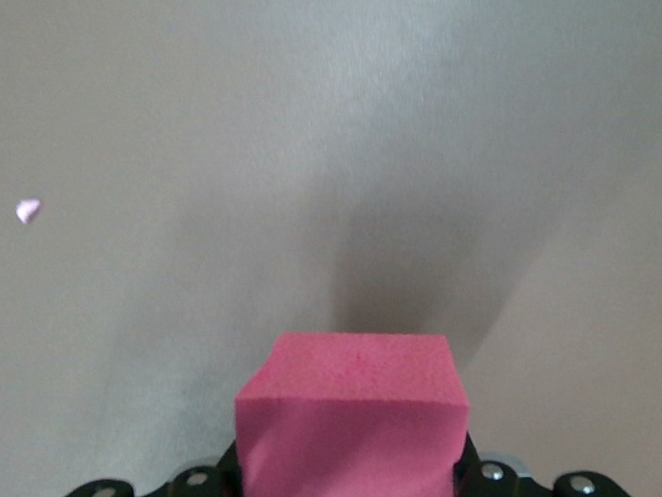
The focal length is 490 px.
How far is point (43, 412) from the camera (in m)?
0.22
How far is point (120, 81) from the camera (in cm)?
20.0
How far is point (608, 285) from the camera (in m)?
0.23
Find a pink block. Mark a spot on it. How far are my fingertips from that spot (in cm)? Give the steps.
Where the fingertips would meet: at (357, 424), depth ≈ 16.4 cm
Pink block: at (351, 420), depth ≈ 11.9 cm
Ahead = object depth − fingertip depth = 11.9 − 16.4 = -4.5 cm
Right of the fingertips ≈ 0.2 cm
Down from the fingertips ≈ -1.7 cm
Straight-line distance = √(ahead² + right² + down²) = √((-4.5)² + 0.2² + (-1.7)²) = 4.8 cm
